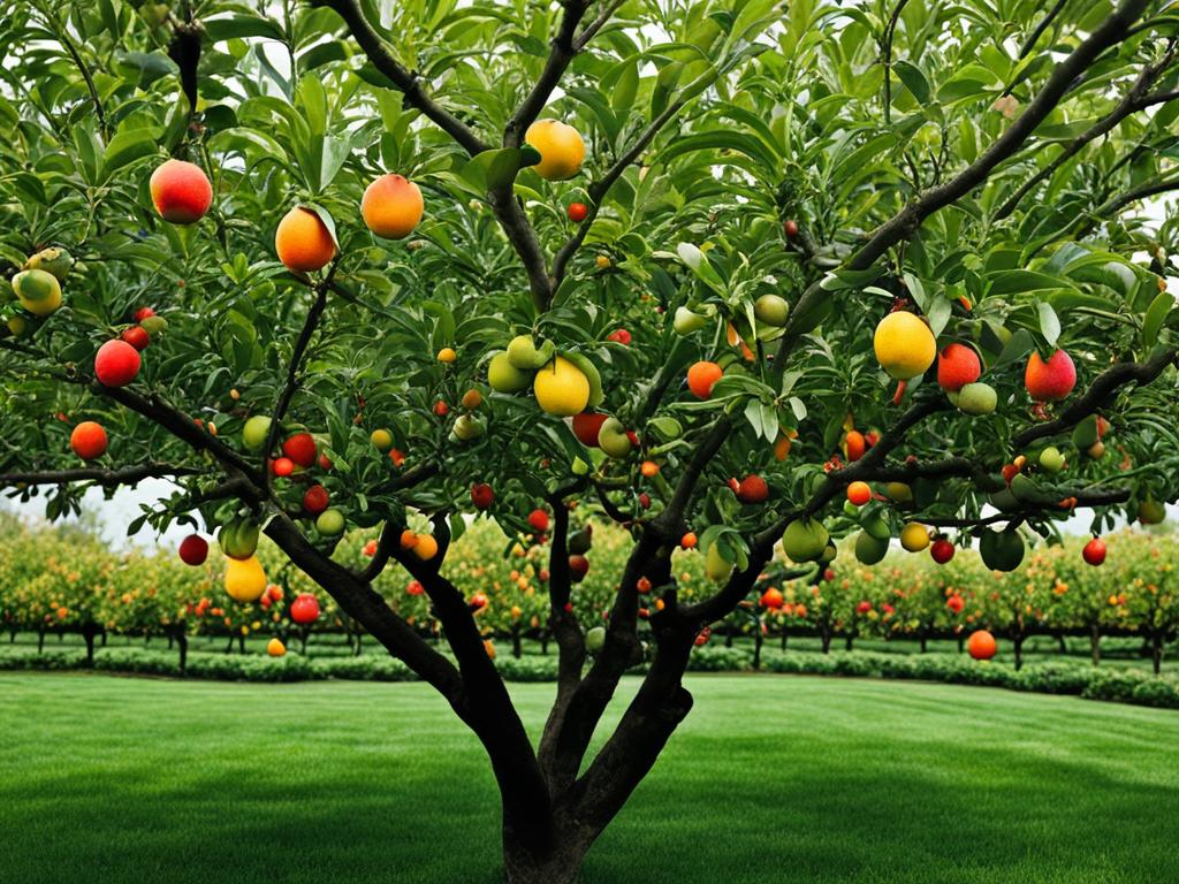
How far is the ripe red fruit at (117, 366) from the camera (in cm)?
289.6
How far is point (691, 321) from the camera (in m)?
2.70
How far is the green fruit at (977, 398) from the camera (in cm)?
249.8
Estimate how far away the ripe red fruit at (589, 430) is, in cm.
316.0
